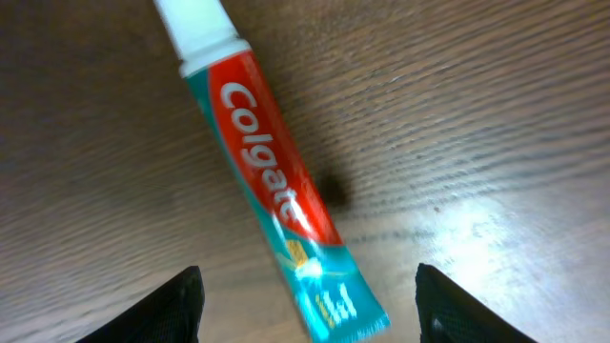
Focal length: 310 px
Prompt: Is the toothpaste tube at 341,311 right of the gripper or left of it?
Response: Right

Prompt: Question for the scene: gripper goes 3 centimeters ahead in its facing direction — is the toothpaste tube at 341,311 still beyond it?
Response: No

